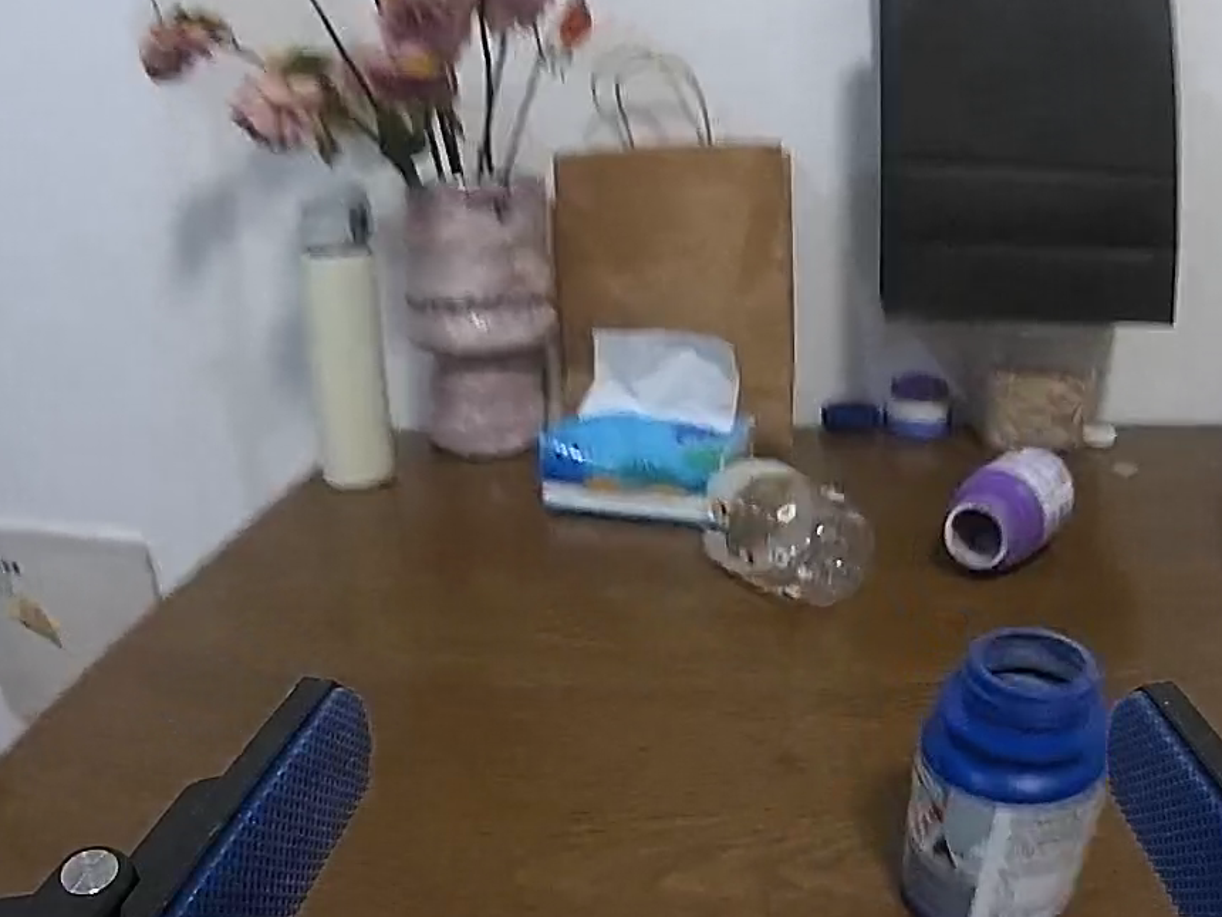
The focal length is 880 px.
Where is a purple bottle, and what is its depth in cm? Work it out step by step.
Pixel: (1006, 509)
Edges: (980, 465), (1033, 556)
Apparent size = √((1033 − 980)² + (556 − 465)²) = 105 px
True size ≈ 6.5 cm
Distance from the camera = focal length × true size / apparent size = 880 × 6.5 / 105 = 54.5 cm
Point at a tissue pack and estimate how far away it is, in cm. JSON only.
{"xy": [650, 452], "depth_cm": 59.8}
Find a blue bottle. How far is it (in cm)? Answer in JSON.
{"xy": [1006, 791], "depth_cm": 23.3}
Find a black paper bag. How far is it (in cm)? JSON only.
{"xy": [1026, 137], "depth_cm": 65.2}
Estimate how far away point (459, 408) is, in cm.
73.3
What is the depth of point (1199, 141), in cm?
77.0
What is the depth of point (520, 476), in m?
0.696
